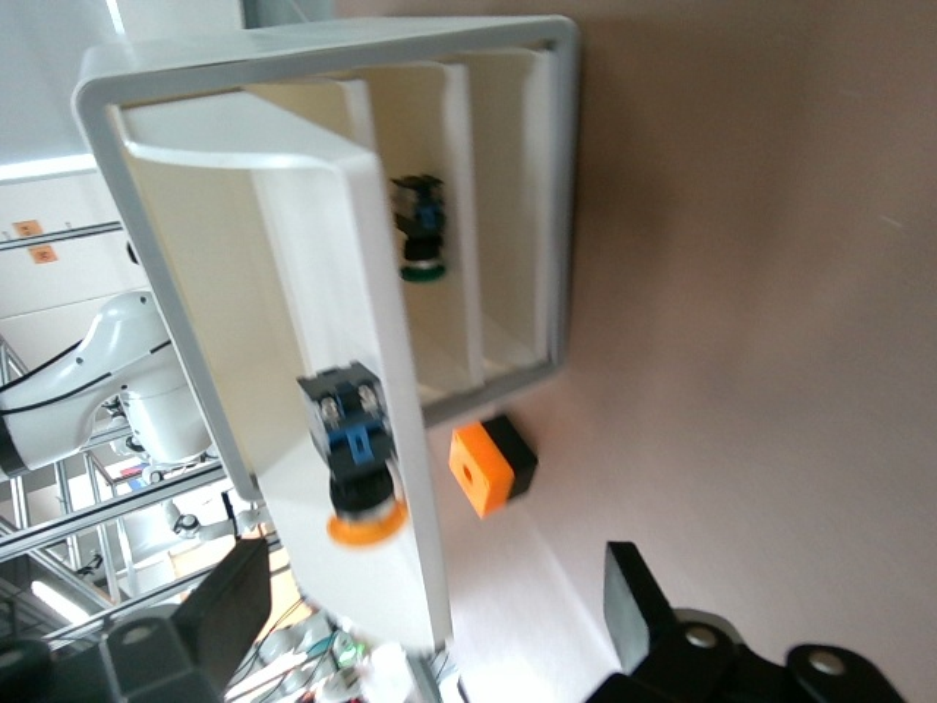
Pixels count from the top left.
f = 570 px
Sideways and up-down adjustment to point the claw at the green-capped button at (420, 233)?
left: 1.2 inches / up: 5.2 inches
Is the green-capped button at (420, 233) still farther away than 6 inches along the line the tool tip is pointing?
yes
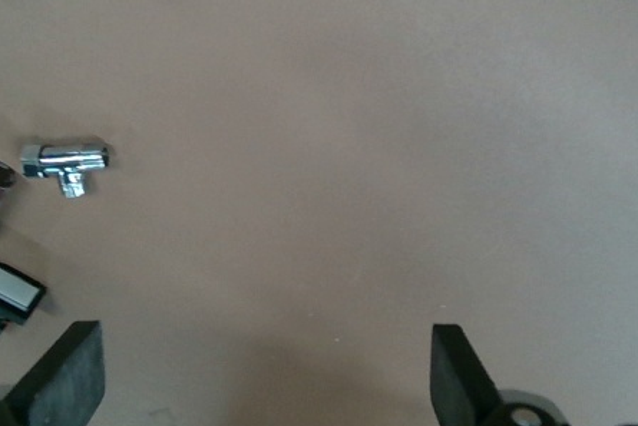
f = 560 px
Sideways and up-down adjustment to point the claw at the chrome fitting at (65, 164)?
left: 6.3 inches / up: 1.1 inches
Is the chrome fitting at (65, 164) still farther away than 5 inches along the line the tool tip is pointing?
yes
